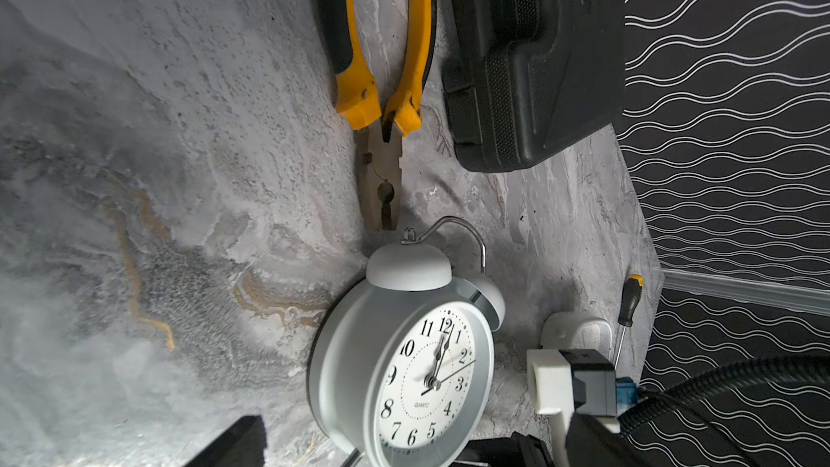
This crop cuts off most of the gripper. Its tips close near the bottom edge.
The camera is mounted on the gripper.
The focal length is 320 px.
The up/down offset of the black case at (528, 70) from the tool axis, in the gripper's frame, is 9.3 centimeters up.
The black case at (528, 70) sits 19.3 centimeters from the gripper's fingertips.
